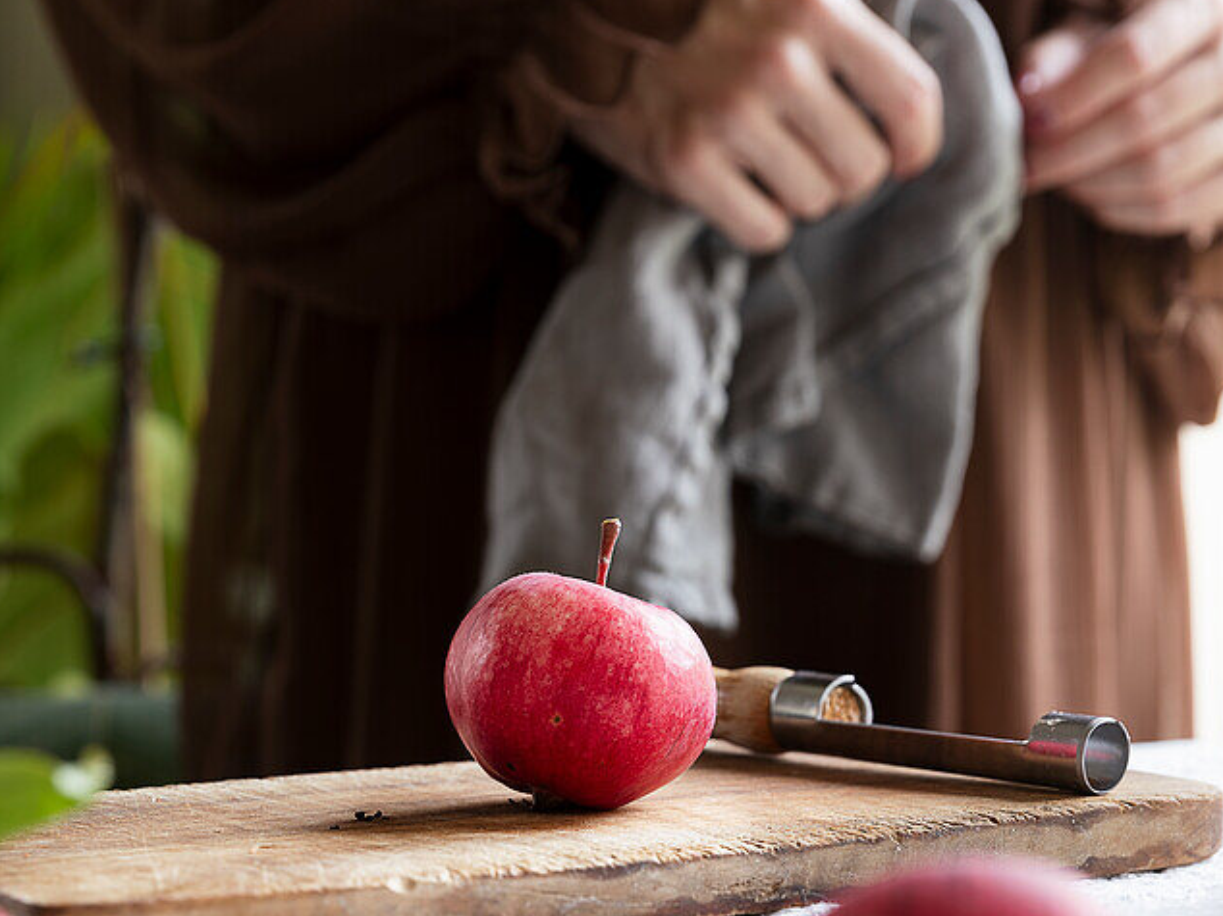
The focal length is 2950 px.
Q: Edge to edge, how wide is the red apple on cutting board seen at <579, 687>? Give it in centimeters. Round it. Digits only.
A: 7
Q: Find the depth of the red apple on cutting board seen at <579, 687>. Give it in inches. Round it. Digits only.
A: 30
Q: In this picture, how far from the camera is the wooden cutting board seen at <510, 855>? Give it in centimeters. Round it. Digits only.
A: 70
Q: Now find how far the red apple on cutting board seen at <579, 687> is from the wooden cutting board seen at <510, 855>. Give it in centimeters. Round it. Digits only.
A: 7
